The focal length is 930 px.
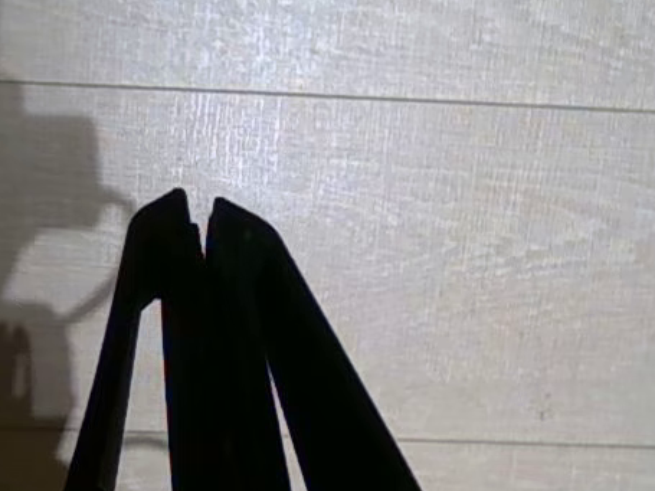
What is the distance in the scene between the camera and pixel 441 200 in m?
0.552

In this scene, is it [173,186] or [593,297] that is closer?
[173,186]

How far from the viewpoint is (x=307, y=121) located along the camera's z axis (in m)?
0.527

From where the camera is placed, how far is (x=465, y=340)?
57.0 cm

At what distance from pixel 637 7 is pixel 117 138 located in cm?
29.4

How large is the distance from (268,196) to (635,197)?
0.691ft

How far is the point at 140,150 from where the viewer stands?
20.06 inches

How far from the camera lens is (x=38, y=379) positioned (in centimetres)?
51.8

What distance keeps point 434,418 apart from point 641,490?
141 mm

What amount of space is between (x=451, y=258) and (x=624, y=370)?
5.05 inches

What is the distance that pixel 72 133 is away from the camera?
500 millimetres

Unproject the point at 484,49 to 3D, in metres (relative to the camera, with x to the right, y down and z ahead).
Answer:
(0.082, -0.107, 0.541)

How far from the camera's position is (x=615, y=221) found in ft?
1.893

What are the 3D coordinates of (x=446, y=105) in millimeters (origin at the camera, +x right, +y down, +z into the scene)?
(62, -77, 542)

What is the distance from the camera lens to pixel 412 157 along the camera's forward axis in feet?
1.783

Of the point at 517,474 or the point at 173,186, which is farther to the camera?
the point at 517,474

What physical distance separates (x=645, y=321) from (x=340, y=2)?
10.26 inches

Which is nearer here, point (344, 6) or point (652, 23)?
point (344, 6)

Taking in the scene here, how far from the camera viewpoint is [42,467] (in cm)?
52.8

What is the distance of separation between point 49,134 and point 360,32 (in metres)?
0.180

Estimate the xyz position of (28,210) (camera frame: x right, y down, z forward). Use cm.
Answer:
(-16.8, -2.0, 50.2)
